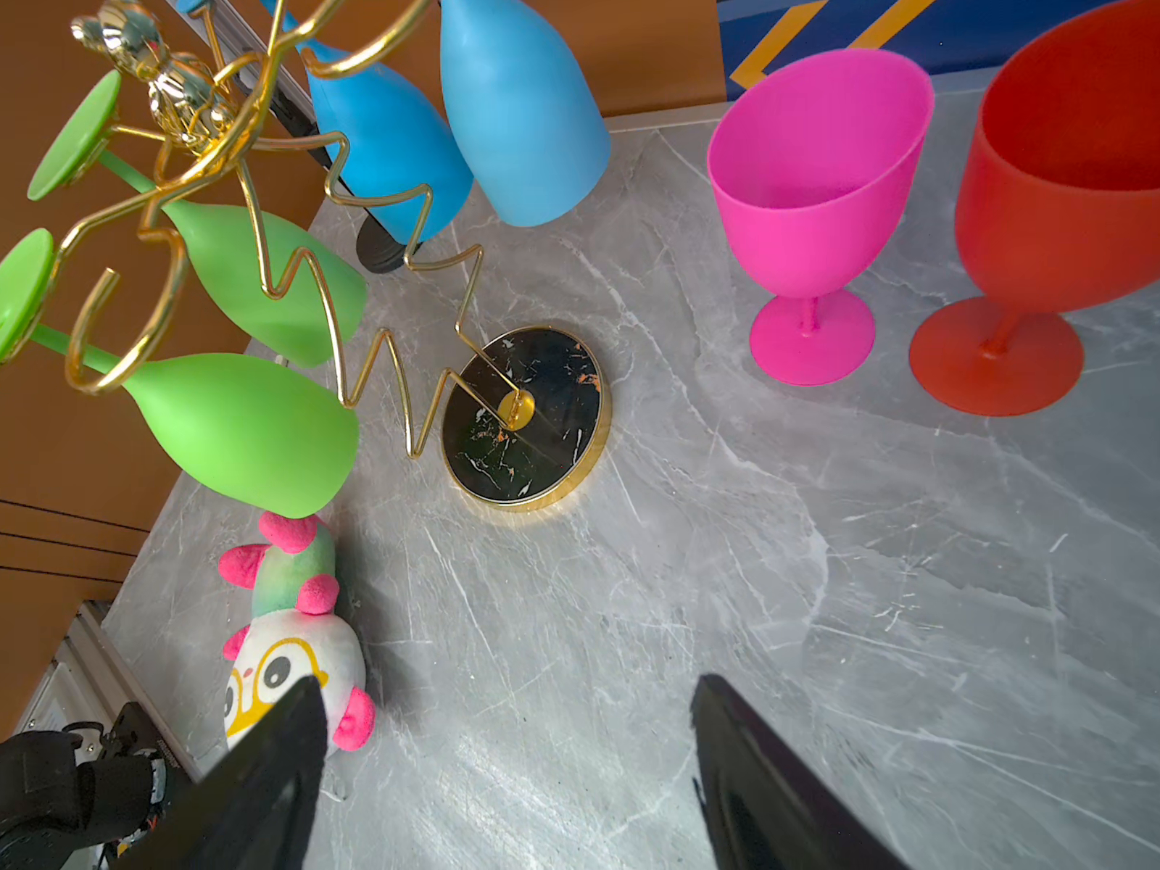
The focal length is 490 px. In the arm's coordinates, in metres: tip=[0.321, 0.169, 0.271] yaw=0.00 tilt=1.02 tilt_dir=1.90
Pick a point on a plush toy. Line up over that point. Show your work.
Plush toy: pixel (296, 641)
Spot straight below the gripper: (702, 687)
Error right in the image ≈ -0.284 m
Error up in the image ≈ 0.031 m
Image right, in the arm's axes = (cos(yaw), sin(yaw)) = (cos(0.00), sin(0.00)) = (1.000, 0.000)
Image up, in the arm's axes = (-sin(yaw), cos(yaw)) = (0.000, 1.000)
Move = error right · image right + error up · image up = -0.284 · (1.000, 0.000) + 0.031 · (0.000, 1.000) = (-0.284, 0.031) m
New position = tip + move = (0.321, 0.169) + (-0.284, 0.031) = (0.037, 0.200) m
Length of the move = √((-0.284)² + 0.031²) = 0.286 m
Lined up already (within 0.02 m)? 0.286 ≥ 0.02, so no
